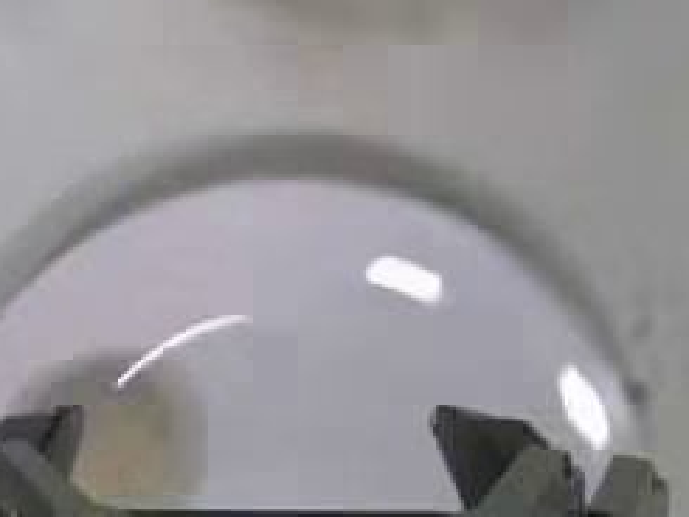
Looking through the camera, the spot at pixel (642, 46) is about 17.8 inches away.
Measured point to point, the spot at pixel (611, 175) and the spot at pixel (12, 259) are 10.8 inches apart.
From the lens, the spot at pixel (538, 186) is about 17.2 inches away.
